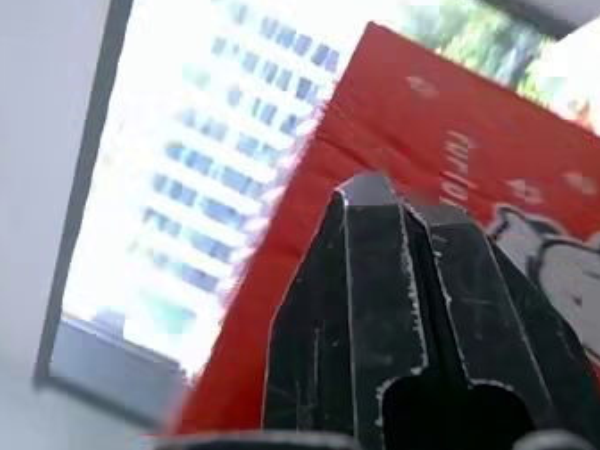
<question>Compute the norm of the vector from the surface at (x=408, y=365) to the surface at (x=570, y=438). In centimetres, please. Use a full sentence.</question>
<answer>As the crow flies, the surface at (x=408, y=365) to the surface at (x=570, y=438) is 1.6cm.</answer>
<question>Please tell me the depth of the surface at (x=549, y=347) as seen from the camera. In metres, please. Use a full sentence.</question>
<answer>The surface at (x=549, y=347) lies at roughly 0.067m from the camera.</answer>
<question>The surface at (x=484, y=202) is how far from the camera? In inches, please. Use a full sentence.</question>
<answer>The camera sees the surface at (x=484, y=202) at a depth of 7.2in.</answer>
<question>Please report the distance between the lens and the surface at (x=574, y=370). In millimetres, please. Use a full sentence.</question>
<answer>The camera is separated from the surface at (x=574, y=370) by 65mm.</answer>
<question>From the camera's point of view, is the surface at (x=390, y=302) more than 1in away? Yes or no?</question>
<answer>yes</answer>
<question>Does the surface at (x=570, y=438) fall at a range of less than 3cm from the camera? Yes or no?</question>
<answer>no</answer>
